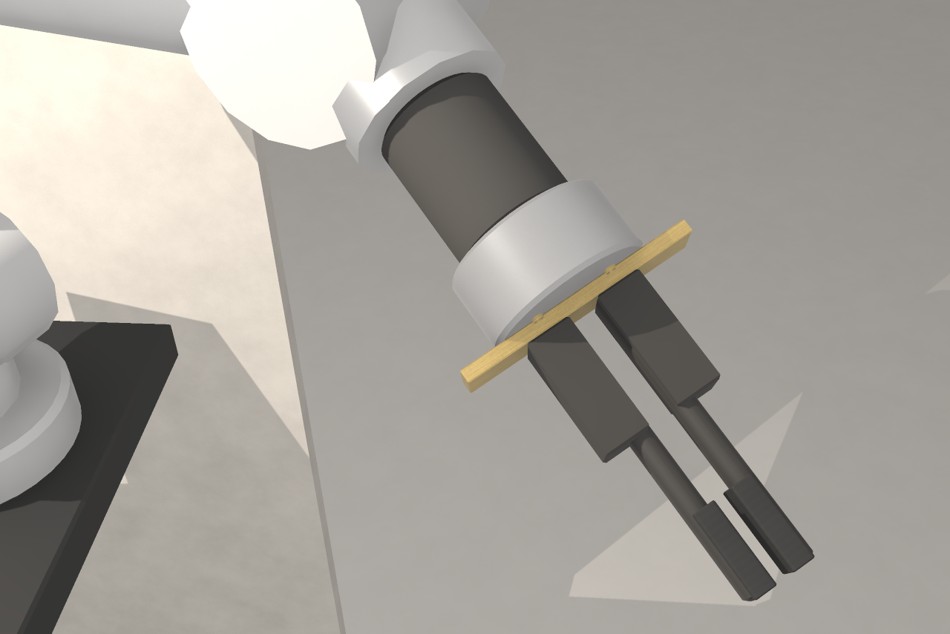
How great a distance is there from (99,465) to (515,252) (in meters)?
0.339

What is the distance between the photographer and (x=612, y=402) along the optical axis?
1.378ft

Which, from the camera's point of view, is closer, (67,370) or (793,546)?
(793,546)

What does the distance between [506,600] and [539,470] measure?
0.258 m

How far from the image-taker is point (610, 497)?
1736 mm

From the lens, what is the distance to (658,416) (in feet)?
6.151

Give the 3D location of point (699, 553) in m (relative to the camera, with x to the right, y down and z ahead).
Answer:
(0.328, 0.345, 1.646)

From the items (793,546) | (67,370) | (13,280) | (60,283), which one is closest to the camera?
(793,546)

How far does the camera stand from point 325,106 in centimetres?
45.5

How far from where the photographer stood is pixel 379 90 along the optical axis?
43.5cm

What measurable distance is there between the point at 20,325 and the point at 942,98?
2.555 m

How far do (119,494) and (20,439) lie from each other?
57.7 centimetres

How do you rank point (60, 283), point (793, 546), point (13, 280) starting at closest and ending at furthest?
point (793, 546), point (13, 280), point (60, 283)

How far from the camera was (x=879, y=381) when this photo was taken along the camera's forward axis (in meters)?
1.923

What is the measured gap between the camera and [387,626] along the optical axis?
61.57 inches

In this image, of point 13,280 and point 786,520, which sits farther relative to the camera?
point 13,280

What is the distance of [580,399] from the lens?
421 mm

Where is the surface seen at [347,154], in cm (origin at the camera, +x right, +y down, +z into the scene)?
(-29.2, -37.4, 258.5)

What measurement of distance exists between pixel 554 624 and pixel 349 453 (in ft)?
1.518

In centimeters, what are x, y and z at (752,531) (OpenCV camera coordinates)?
(10.4, 8.0, 42.0)

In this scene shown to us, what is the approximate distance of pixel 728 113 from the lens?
2675 mm

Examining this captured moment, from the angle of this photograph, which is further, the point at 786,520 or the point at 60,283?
the point at 60,283

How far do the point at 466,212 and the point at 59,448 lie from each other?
327 mm
